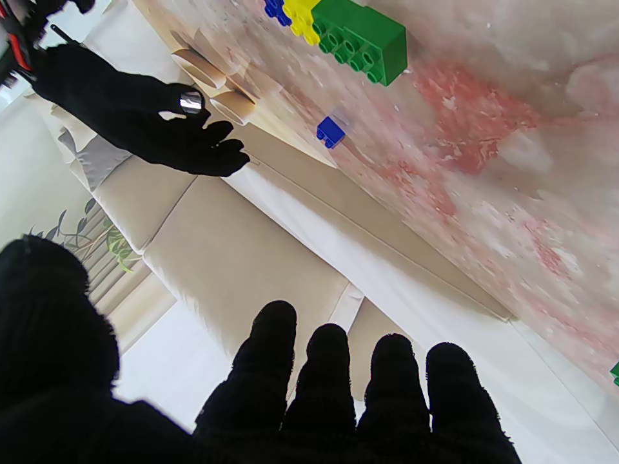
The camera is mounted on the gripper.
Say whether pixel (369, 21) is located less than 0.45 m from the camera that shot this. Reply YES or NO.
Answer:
YES
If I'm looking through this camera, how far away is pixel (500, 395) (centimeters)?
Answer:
45.6 cm
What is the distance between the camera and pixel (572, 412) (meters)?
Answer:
0.434 m
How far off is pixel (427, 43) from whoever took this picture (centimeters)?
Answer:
19.7 cm
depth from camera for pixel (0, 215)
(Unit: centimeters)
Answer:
78.2 cm
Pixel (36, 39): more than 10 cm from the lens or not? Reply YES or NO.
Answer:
YES
